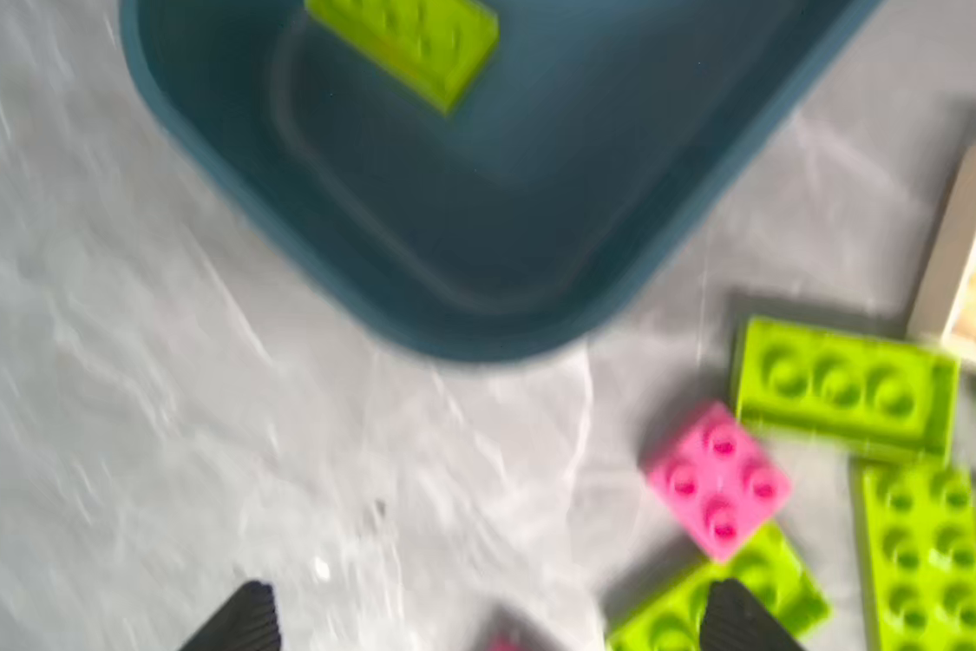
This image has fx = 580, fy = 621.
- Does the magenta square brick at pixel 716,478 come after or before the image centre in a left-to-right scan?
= after
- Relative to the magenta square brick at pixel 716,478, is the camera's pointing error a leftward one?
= yes
